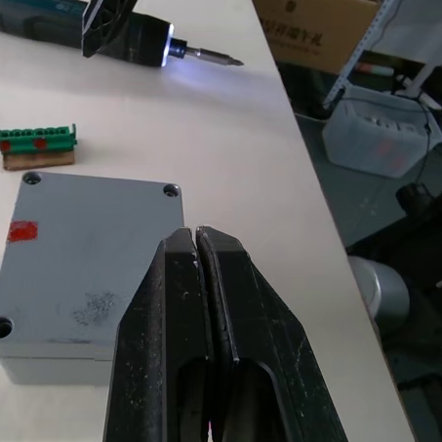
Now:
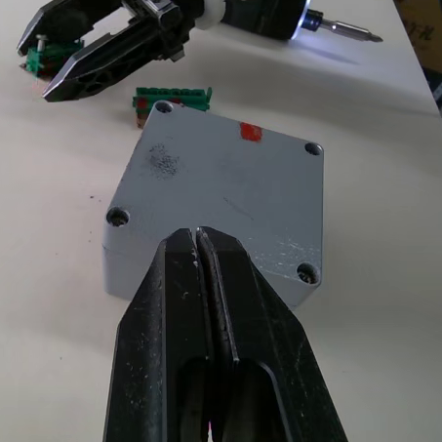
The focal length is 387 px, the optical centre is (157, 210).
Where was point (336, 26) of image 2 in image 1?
[200, 53]
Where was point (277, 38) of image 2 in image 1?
[149, 65]
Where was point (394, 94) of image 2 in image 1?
[256, 114]
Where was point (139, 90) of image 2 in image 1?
[1, 132]
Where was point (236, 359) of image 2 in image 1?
on the gripper
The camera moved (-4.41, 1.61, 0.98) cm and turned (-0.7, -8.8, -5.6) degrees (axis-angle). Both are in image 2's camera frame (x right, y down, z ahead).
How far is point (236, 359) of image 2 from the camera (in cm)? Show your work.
Match in image 1: it moves with the camera, so can't triangulate
Depth ≈ 5.7 cm
